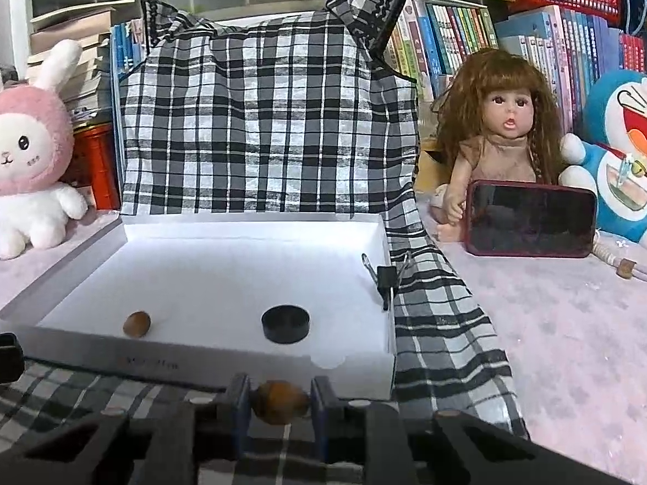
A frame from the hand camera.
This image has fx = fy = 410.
The answer for where the shallow white box at (x=206, y=275) is vertically in the image relative to the black-and-white checked cloth at (x=289, y=114) is down.
To reach the brown nut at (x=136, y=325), the black round cap at (x=285, y=323) would have to move horizontally in the image, toward the left.
Answer: to be horizontally centred in the photo, the shallow white box at (x=206, y=275) moves right.
For the black-and-white checked cloth at (x=289, y=114) to get to the brown nut, it must be dragged across the image to the left.
Relative to the black-and-white checked cloth at (x=289, y=114), the brown nut in camera depth is closer.
The black round cap at (x=285, y=323) is the target; the vertical direction the black-and-white checked cloth at (x=289, y=114) needs to travel in the image is down.
the black-and-white checked cloth at (x=289, y=114) is the destination; in depth from the camera, the black round cap at (x=285, y=323) goes farther
